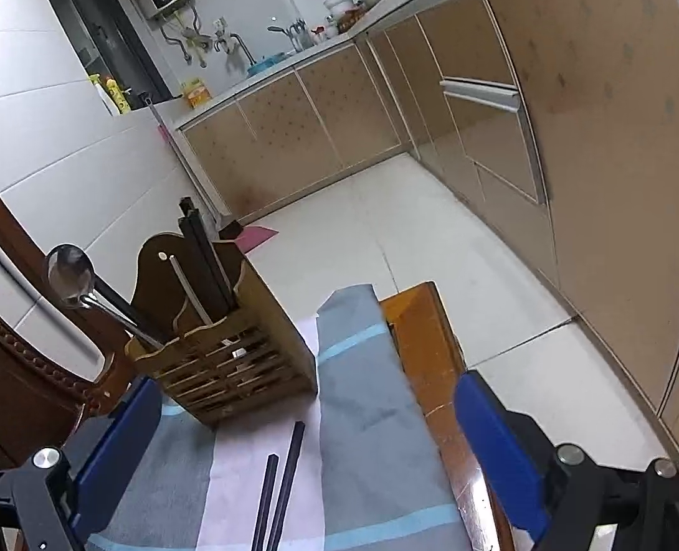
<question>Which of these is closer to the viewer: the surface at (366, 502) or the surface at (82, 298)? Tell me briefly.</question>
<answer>The surface at (366, 502) is closer to the camera.</answer>
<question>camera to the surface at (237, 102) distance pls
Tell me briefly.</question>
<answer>197.3 centimeters.</answer>
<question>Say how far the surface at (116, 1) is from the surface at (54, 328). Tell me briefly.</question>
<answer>They're about 251.7 centimeters apart.</answer>
